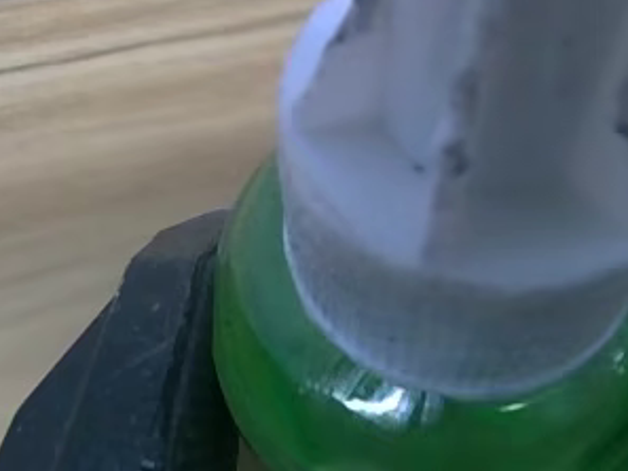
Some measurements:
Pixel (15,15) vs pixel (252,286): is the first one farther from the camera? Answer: Yep
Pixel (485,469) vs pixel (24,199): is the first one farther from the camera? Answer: Nope
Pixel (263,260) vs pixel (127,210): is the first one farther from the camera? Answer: Nope
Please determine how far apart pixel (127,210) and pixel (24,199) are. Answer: 1.6 cm
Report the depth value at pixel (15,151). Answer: 13.2 cm
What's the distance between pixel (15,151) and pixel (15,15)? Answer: 3.3 cm
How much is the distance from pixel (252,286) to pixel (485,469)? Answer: 2.3 cm
